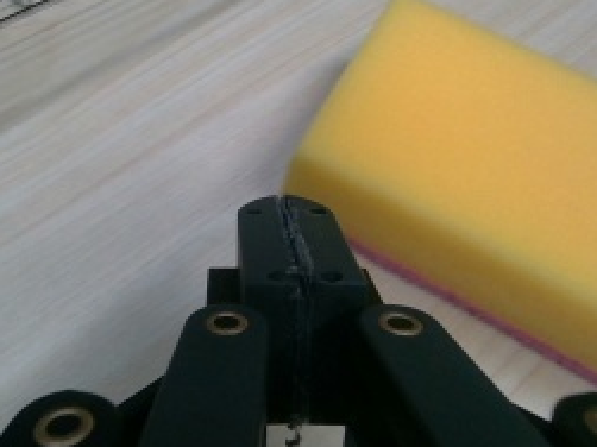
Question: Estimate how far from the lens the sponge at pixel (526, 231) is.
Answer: It's roughly 12.8 cm from the lens.

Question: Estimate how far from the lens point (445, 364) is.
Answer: It's roughly 6.6 cm from the lens.

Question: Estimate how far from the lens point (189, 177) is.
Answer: It's roughly 14.6 cm from the lens.

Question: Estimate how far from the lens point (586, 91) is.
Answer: It's roughly 15.4 cm from the lens.

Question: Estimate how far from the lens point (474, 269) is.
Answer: It's roughly 13.2 cm from the lens.

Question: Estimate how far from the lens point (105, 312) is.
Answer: It's roughly 12.5 cm from the lens.

